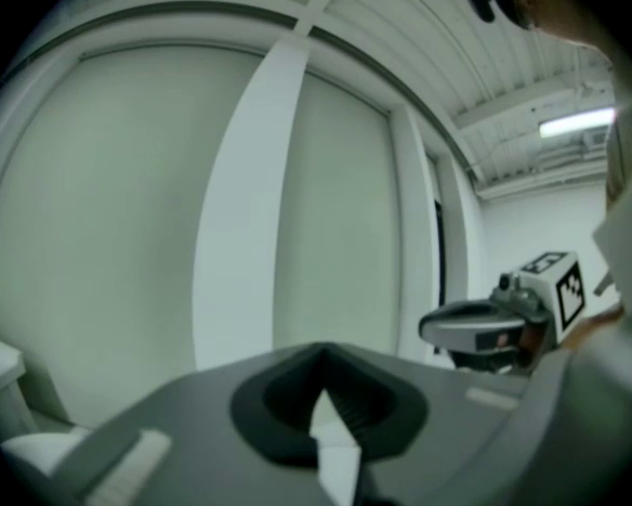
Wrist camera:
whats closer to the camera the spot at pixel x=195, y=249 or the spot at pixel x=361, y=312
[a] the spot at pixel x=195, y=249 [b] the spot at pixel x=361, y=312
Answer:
a
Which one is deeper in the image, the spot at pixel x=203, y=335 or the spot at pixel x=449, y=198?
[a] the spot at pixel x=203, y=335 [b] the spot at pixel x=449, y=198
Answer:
b
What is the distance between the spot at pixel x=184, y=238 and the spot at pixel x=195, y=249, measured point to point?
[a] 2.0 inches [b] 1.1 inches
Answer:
a
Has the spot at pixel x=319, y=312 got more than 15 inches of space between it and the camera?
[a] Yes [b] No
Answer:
a
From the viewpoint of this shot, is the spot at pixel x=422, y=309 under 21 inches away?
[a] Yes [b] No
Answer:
b
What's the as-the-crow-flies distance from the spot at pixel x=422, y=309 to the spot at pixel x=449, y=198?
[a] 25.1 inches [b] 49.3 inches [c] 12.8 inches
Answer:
b
